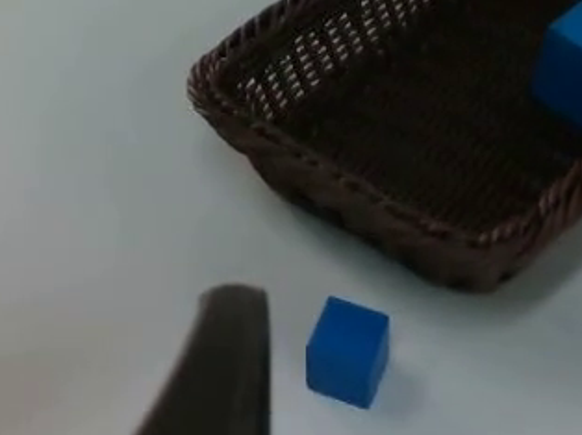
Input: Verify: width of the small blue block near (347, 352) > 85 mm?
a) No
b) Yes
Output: a
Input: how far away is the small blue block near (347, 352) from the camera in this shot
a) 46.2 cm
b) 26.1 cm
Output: a
